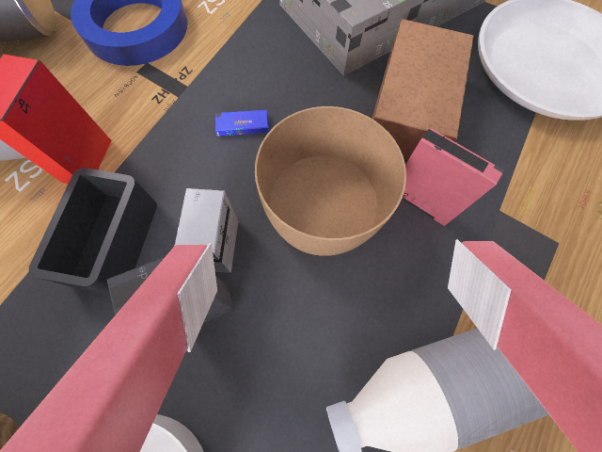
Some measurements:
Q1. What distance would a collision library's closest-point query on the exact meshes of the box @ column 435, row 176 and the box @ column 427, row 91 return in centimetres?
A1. 2.6

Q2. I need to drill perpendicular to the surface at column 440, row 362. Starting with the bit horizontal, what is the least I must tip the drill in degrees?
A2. 45

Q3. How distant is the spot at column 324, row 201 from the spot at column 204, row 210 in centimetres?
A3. 11.4

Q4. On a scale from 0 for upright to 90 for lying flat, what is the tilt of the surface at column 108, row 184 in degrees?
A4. 0

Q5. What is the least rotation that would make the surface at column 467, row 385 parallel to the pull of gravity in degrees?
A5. 78

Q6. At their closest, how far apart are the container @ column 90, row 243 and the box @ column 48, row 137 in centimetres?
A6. 1.8

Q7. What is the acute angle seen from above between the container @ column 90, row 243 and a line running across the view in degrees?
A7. 80

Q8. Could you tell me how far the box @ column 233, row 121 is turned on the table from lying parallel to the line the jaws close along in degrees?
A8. 5

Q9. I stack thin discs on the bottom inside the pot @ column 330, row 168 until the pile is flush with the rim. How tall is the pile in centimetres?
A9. 6.1

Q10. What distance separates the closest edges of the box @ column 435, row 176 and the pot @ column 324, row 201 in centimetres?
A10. 0.7

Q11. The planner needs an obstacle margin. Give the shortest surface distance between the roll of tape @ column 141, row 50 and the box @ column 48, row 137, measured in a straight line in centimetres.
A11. 9.3

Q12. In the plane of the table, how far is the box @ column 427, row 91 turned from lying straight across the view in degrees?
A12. 73

